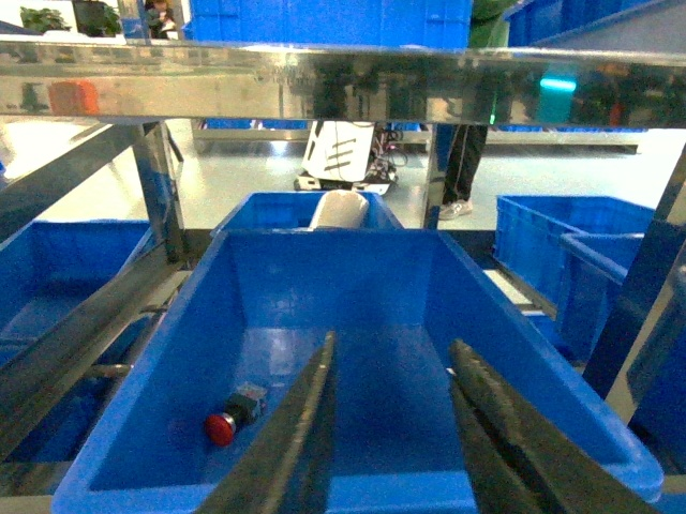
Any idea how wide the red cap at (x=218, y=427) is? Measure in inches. 1.5
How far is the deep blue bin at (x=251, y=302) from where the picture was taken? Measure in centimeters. 69.9
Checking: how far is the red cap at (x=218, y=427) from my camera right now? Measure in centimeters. 46.7
